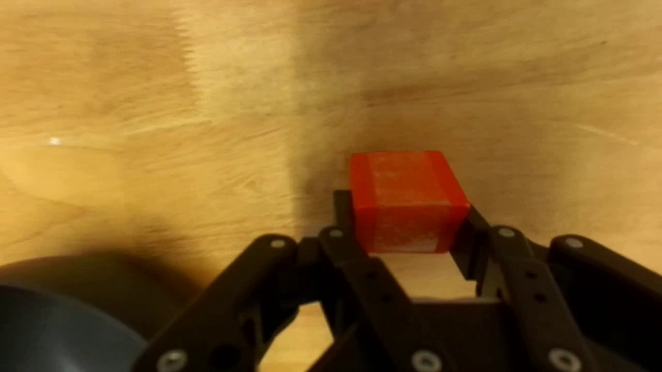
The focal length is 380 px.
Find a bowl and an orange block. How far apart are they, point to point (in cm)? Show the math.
Bowl: at (61, 330), depth: about 24.5 cm
Orange block: at (408, 178), depth: about 14.8 cm
Difference across the image: about 22.6 cm
Depth difference = 24.5 - 14.8 = 9.7 cm
Total distance = sqrt(difference across the image^2 + depth difference^2) = sqrt(22.6^2 + 9.7^2) = 24.6 cm
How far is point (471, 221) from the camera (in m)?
0.139
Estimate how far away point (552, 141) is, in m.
0.177
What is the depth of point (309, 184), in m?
0.199
